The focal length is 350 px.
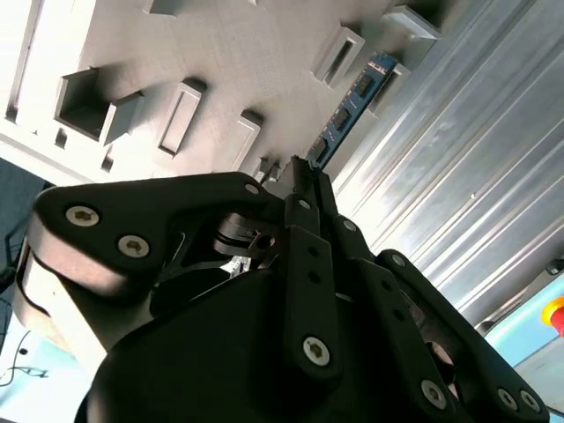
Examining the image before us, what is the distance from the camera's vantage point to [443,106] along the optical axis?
0.845 ft

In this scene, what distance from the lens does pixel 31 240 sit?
73 mm

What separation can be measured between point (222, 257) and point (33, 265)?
0.052 metres

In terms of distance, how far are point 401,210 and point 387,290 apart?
21.8 centimetres

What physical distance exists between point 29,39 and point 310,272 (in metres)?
0.280

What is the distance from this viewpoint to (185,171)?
0.932 feet

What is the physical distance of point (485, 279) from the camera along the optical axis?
1.092 ft

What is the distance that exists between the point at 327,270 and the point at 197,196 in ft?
0.140

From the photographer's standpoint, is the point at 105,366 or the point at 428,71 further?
the point at 428,71

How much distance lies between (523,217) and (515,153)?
0.204 feet

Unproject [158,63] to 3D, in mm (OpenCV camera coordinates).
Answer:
(-86, -102, 244)

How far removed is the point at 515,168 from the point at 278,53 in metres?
0.209

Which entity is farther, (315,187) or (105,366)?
(315,187)

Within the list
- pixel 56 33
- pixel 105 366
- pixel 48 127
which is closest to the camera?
pixel 105 366

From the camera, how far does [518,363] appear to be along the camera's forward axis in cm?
33.3

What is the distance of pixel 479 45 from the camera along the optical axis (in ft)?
0.781

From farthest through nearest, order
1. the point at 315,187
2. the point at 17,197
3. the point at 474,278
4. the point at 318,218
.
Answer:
the point at 17,197, the point at 474,278, the point at 315,187, the point at 318,218

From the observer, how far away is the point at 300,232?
10.2 centimetres

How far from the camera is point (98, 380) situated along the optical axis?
54mm

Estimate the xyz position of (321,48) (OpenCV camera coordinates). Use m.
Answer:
(0.028, -0.109, 0.237)

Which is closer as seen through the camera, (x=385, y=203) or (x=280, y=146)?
(x=280, y=146)

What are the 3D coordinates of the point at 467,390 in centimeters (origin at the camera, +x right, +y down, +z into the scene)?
(4.8, 4.7, 8.9)

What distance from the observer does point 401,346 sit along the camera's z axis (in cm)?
7.6
